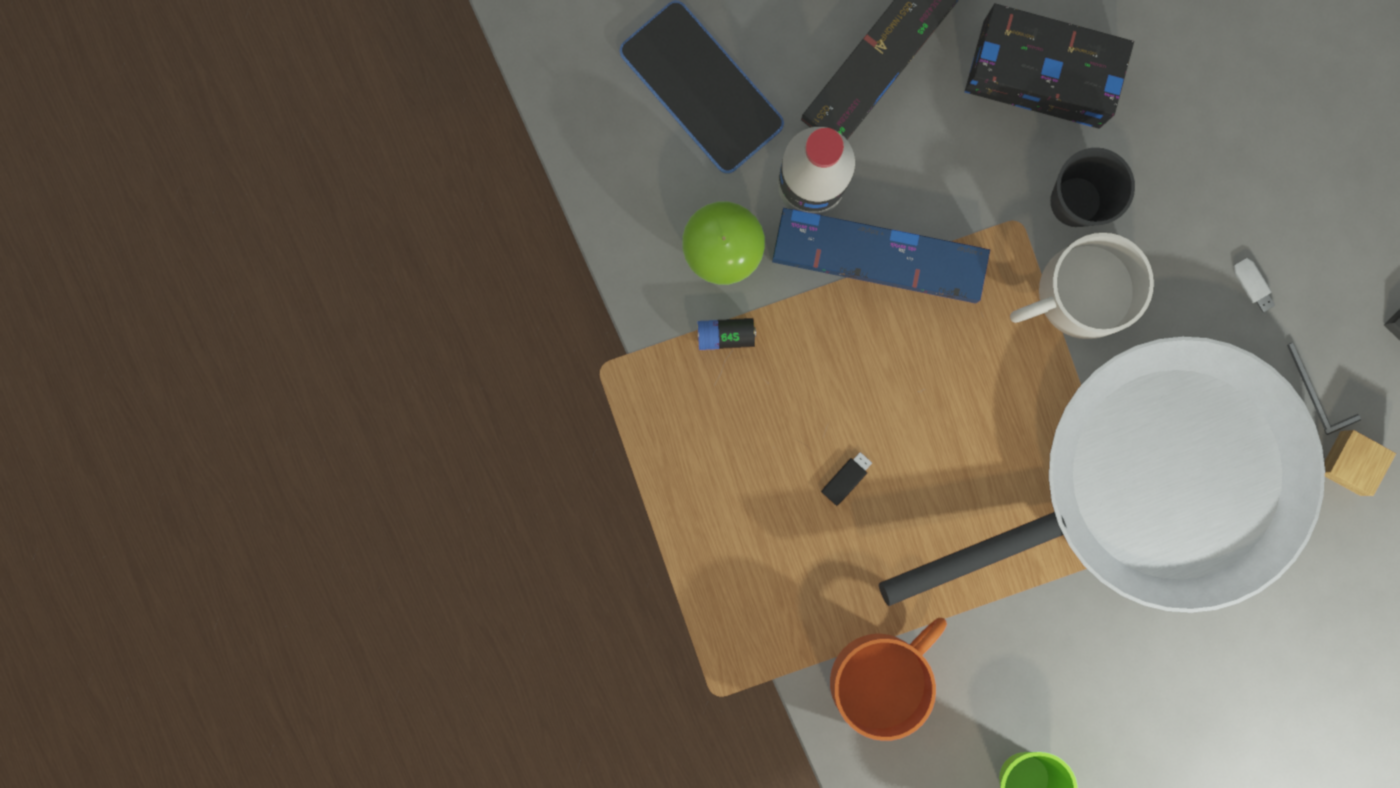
1. Does the mug at column 886, row 683 lie beyond 110 centimeters of the camera? Reply YES or NO.
YES
2. How far off is the pan at column 1170, row 480 from whoever took this picture? Answer in a sentence.
The pan at column 1170, row 480 appears at a camera distance of 212 centimeters.
3. does point column 467, row 781 sit closer to the lens than the box at column 1049, row 66 does
Reply YES or NO.
NO
